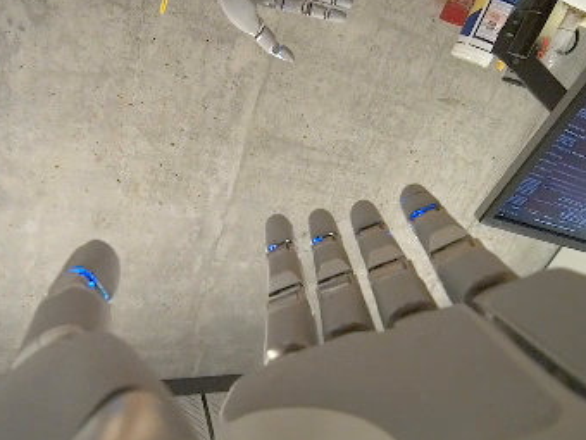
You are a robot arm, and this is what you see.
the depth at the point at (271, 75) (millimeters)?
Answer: 1129 millimeters from the camera.
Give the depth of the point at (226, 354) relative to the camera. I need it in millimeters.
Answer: That's 1613 millimeters.
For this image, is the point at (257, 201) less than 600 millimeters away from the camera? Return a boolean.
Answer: False
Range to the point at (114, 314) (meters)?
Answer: It's roughly 1.291 meters from the lens.
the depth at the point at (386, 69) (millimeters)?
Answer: 1275 millimeters, roughly.
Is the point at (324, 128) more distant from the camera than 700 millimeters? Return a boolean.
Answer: True
